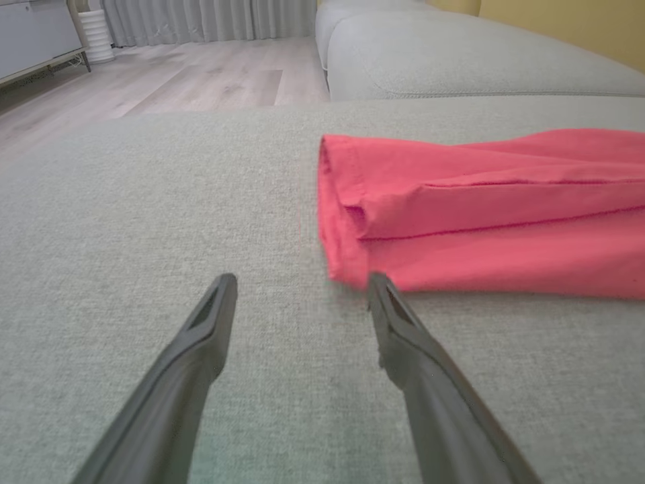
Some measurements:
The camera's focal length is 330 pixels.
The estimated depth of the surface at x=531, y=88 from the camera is 0.58 m.
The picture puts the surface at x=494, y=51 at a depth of 0.67 m.
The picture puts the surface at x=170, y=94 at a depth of 1.78 m.
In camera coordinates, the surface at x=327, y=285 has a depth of 0.16 m.
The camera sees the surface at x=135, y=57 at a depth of 2.67 m.
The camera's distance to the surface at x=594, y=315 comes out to 0.15 m.
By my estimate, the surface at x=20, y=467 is 0.11 m from the camera.
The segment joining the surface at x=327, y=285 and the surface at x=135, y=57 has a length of 3.34 m.
